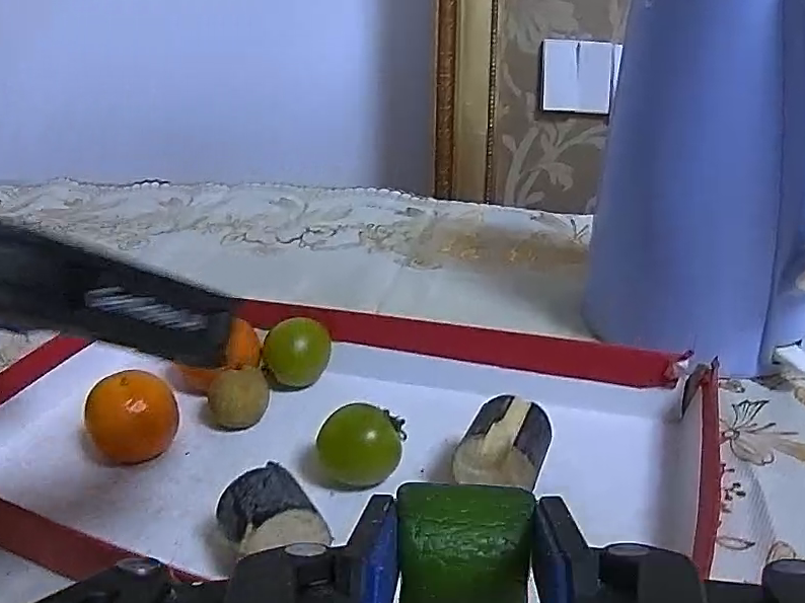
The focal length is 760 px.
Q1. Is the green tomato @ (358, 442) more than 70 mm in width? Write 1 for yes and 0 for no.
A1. 0

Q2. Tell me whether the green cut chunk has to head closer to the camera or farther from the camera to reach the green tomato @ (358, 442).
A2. Farther

